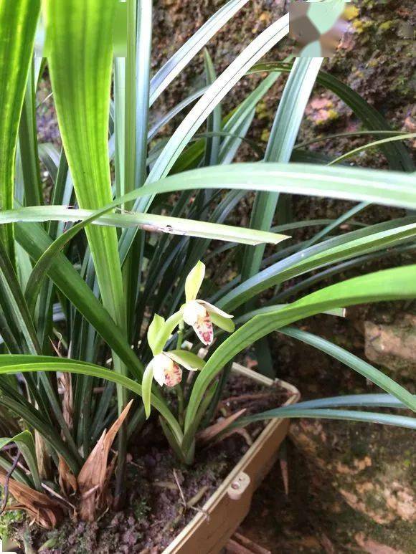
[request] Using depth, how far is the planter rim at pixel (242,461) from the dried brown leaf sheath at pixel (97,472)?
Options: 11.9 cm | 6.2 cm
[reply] 11.9 cm
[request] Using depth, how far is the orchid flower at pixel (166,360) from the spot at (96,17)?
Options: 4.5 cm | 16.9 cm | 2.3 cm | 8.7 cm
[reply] 16.9 cm
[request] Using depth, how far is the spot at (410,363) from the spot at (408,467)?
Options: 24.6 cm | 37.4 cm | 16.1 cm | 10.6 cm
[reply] 10.6 cm
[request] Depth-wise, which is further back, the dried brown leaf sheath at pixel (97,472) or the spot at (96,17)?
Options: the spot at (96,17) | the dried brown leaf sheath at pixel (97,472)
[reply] the dried brown leaf sheath at pixel (97,472)
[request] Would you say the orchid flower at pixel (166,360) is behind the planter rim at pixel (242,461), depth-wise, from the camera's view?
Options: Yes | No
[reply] No
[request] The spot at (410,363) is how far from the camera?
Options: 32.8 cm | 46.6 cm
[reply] 46.6 cm
